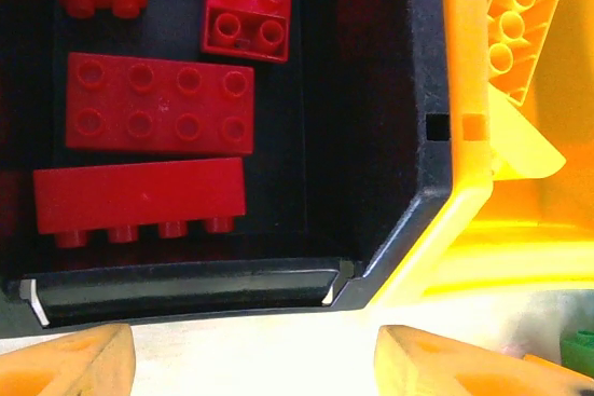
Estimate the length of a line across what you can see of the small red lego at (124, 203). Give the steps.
Actual span ≈ 6.3 cm
Opposite edges: (37, 210), (243, 194)
Span in pixels = √((243 − 37)² + (210 − 194)²) = 207 px
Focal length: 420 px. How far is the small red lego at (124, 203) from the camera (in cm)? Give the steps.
Distance from the camera = focal length × actual span ÷ span in pixels = 420 × 6.3 ÷ 207 = 12.8 cm
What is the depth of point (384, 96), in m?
0.118
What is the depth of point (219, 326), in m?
0.170
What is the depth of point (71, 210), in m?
0.127
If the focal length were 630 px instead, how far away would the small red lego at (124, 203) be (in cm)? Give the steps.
Distance from the camera = focal length × actual span ÷ span in pixels = 630 × 6.3 ÷ 207 = 19.2 cm
